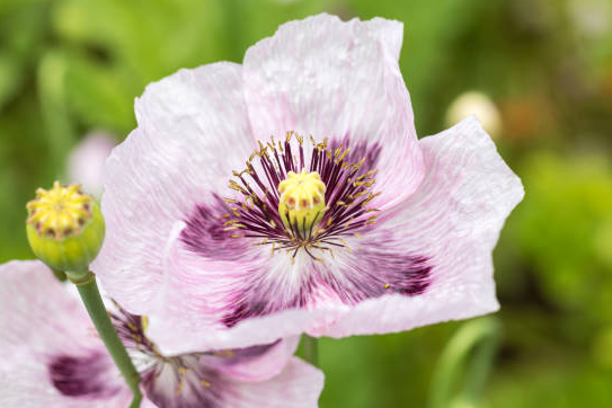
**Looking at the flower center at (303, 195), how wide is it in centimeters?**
3.6

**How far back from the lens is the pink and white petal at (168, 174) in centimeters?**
29.1

